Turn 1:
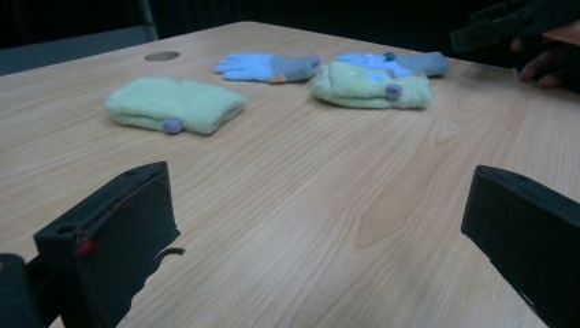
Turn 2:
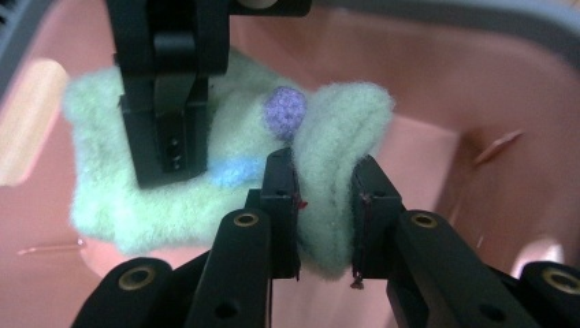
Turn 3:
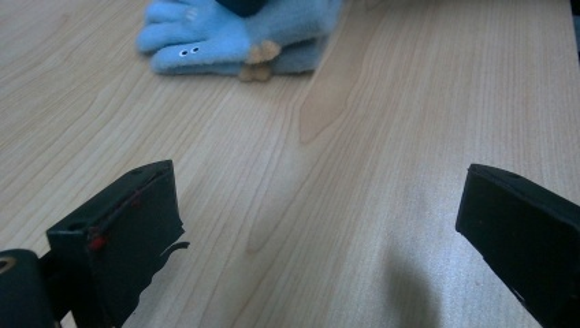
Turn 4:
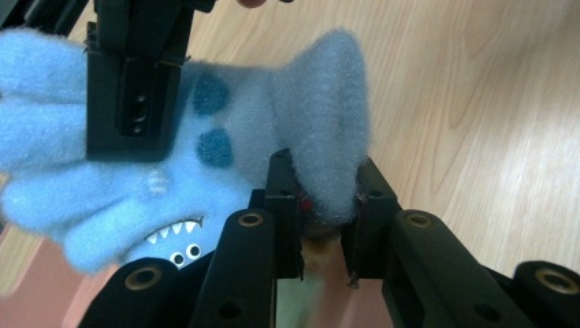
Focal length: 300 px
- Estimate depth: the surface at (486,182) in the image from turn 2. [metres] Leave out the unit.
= 0.140
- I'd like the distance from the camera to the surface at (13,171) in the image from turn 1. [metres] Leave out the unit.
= 0.212
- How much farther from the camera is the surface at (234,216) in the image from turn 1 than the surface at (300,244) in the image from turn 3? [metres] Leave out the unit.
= 0.056
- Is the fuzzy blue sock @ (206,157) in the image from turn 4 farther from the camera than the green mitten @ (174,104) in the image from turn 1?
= No
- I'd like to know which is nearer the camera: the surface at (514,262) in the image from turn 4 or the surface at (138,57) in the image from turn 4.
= surface at (138,57) in the image from turn 4
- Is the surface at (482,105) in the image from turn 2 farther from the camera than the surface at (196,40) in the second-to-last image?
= No
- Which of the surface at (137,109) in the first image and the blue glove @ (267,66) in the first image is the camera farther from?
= blue glove @ (267,66) in the first image
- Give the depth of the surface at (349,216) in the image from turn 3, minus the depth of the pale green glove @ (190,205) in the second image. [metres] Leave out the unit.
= 0.036
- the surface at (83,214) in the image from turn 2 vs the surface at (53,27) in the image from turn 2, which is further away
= surface at (53,27) in the image from turn 2
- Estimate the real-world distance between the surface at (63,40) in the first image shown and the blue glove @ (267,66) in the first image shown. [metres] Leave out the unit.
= 1.508
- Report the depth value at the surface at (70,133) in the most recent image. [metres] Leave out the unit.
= 0.093
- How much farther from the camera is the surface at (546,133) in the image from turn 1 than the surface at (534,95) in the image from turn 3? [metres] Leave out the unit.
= 0.095
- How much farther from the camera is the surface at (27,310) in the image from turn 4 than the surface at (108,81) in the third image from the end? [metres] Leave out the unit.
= 0.132
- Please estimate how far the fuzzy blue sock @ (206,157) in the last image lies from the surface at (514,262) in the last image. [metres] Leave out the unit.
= 0.189
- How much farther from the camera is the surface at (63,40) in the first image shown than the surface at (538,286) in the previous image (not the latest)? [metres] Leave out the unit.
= 1.301
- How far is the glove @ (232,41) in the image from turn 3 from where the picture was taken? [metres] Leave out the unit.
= 0.166
